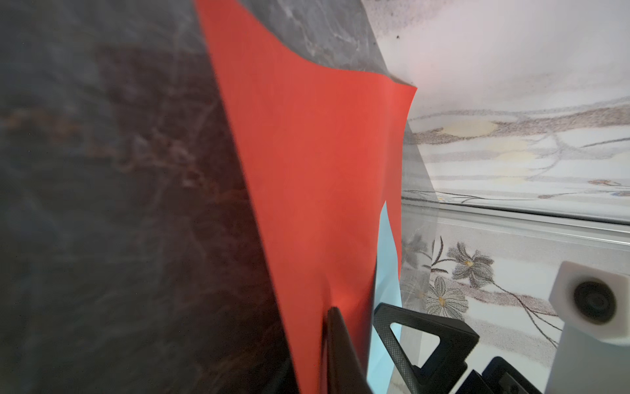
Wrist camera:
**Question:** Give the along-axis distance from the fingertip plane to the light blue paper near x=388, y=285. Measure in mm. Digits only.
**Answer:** 69

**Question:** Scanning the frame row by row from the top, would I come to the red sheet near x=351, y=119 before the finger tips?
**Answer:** yes

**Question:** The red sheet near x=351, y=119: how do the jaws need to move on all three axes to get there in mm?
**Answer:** right 14, up 71 and forward 43

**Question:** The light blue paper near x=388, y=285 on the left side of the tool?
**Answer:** no

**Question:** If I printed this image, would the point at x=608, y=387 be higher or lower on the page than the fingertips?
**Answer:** lower

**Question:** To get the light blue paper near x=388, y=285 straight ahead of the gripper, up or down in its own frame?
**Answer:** down

